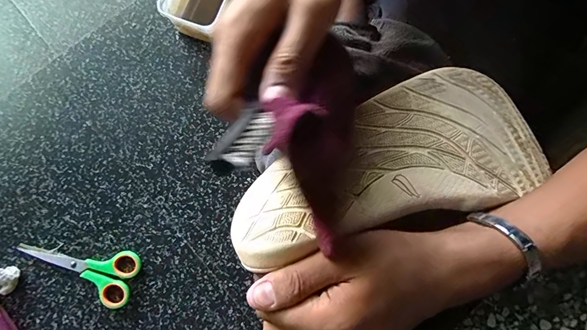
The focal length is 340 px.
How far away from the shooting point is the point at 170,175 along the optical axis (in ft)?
1.409

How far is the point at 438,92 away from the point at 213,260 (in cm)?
31.4

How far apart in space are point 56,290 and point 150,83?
0.932ft

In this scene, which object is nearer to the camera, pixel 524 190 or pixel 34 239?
pixel 524 190

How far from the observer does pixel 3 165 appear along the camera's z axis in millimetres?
412

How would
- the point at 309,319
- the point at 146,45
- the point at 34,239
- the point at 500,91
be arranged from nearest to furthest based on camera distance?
the point at 309,319
the point at 500,91
the point at 34,239
the point at 146,45

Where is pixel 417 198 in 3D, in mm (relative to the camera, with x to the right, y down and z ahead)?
(84, 22, 239)

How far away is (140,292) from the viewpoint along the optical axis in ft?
1.327

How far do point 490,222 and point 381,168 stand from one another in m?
0.076

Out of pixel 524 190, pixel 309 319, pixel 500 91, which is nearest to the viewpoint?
pixel 309 319

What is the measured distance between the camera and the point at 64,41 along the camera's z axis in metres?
0.605

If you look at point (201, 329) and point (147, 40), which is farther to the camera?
point (147, 40)

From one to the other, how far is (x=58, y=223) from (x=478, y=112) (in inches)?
18.66

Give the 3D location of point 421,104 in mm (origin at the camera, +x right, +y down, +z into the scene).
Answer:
(95, -46, 259)

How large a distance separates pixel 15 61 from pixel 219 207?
1.696 ft

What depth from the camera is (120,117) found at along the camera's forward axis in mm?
435

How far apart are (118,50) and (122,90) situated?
0.194 ft

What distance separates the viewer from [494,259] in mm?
214

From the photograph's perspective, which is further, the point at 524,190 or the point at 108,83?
the point at 108,83

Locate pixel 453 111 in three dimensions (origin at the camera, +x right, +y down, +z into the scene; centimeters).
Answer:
(11.9, -4.0, 26.0)

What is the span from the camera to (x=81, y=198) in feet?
1.362

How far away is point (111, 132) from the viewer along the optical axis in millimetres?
432

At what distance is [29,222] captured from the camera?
0.405 metres
